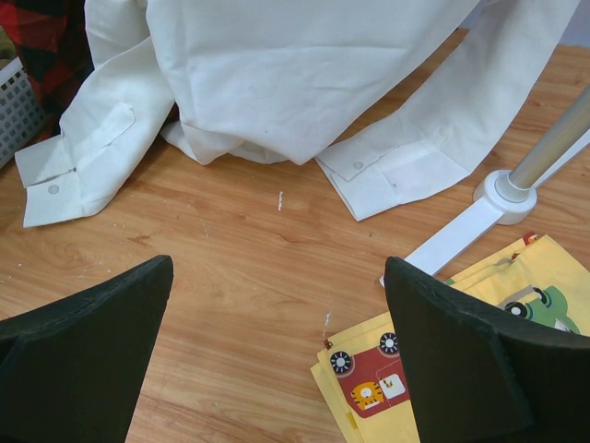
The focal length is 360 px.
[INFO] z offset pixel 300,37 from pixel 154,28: 0.04 m
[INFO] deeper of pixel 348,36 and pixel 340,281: pixel 340,281
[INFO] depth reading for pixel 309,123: 0.34 m
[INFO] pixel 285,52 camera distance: 0.30 m
